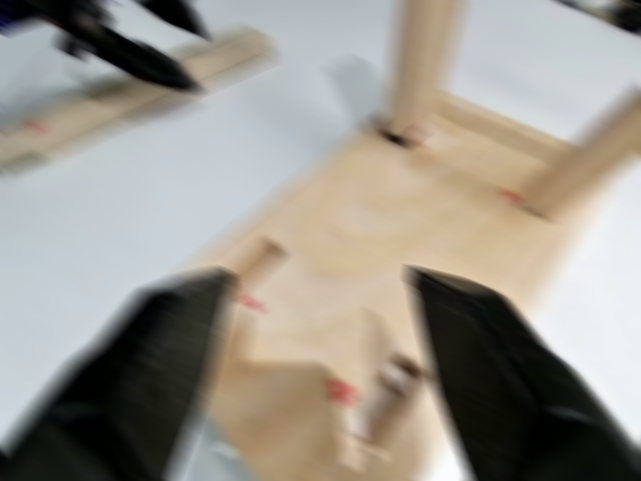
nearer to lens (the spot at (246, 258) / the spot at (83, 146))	spot at (246, 258)
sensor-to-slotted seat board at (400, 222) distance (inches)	6.3
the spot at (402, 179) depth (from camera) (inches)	6.9
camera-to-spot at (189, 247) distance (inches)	7.2
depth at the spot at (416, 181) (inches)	6.9
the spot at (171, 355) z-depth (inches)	2.6
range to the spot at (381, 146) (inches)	7.5
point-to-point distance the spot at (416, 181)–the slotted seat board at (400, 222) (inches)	1.2
